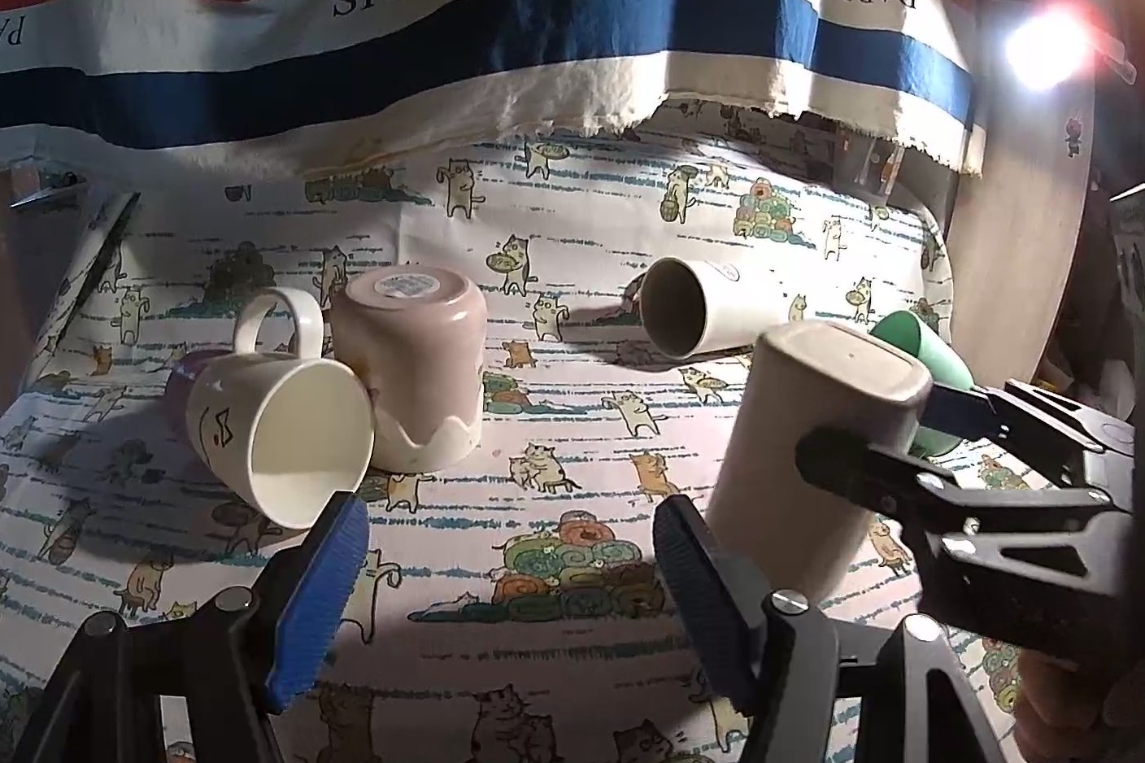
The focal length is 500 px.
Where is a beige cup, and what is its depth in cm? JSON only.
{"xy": [407, 327], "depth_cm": 22.8}
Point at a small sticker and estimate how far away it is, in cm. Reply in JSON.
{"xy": [402, 286], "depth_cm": 25.4}
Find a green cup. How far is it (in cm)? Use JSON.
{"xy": [904, 330], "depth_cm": 28.5}
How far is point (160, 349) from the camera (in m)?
0.378
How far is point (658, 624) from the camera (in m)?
0.188
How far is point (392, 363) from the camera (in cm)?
23.2
